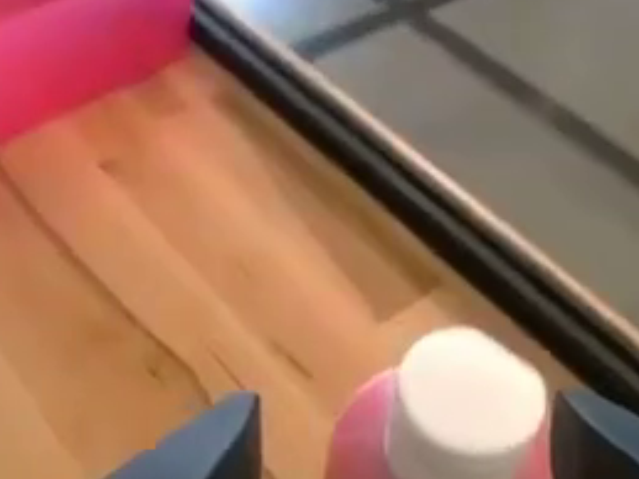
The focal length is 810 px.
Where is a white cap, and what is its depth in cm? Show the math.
Position in the image: (469, 391)
Opposite edges: (396, 388), (527, 453)
Apparent size = sqrt((527 - 396)^2 + (453 - 388)^2) = 146 px
Physical size ≈ 2.5 cm
Depth = focal length * physical size / apparent size = 810 * 2.5 / 146 = 13.9 cm
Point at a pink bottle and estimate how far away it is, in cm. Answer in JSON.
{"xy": [437, 470], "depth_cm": 14.4}
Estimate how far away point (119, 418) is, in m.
0.317
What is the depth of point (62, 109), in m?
0.419
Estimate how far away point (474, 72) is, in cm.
187.9
